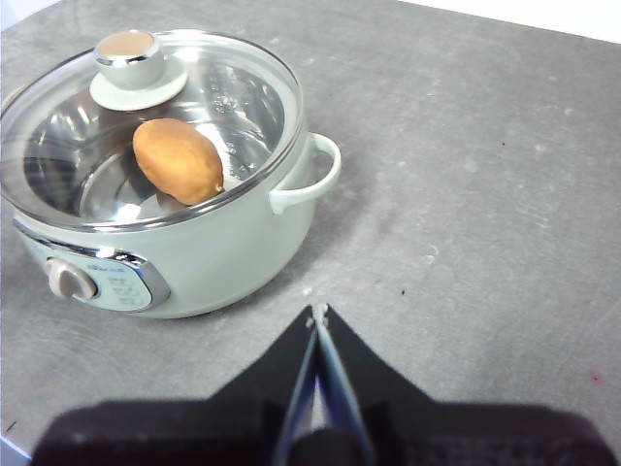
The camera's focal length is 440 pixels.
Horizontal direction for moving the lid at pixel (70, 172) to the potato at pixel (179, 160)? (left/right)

right

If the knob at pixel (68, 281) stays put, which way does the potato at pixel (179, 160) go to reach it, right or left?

left

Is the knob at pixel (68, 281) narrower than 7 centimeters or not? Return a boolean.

true

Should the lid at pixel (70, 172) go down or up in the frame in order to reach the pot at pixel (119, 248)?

down

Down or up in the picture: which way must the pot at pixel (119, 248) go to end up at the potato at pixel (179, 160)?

up

